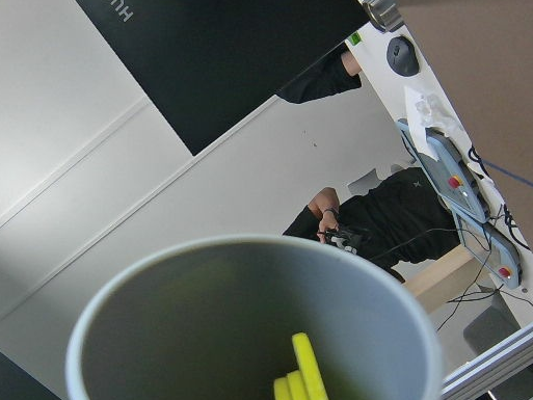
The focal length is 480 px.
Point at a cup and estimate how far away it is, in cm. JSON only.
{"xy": [261, 242], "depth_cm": 13.7}
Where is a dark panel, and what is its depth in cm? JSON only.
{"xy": [189, 57], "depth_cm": 69.7}
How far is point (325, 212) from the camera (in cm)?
192.3
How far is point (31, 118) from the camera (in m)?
2.54
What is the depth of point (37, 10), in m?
2.37
